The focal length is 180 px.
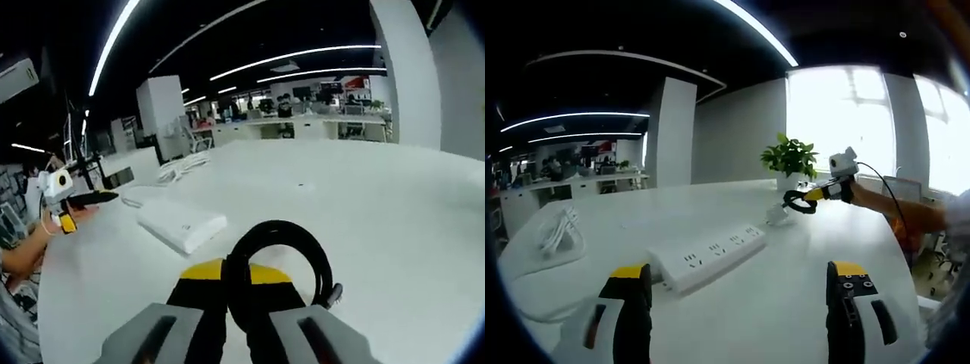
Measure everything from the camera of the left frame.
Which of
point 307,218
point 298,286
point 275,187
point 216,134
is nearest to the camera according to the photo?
point 298,286

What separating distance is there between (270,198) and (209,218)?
0.144 metres

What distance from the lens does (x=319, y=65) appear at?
3971 millimetres

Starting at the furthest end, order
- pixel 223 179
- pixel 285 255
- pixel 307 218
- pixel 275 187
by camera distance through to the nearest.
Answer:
pixel 223 179
pixel 275 187
pixel 307 218
pixel 285 255

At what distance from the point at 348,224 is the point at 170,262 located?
0.274 meters

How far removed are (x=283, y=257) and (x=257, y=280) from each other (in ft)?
0.461

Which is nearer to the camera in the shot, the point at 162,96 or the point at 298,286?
the point at 298,286

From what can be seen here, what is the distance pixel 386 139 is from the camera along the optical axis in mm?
2203

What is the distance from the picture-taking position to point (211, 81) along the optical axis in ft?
16.095

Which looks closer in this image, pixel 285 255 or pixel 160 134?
pixel 285 255

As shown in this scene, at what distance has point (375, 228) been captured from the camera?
0.698ft

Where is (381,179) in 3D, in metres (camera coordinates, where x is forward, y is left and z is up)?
(0.346, -0.338, 0.007)

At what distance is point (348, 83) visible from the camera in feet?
13.053

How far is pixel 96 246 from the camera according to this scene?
10.82 inches

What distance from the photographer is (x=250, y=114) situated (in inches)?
160.67

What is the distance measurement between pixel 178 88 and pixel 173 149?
1.856m

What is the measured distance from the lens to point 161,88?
4.205 meters

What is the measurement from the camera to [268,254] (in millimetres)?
220

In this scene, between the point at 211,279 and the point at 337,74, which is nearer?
the point at 211,279

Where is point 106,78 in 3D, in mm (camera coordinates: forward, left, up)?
(2961, 3299, 2586)

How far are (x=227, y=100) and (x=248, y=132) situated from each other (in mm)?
2976

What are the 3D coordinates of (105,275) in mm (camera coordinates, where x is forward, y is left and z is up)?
(199, 217, -150)

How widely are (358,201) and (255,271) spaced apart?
0.289 metres
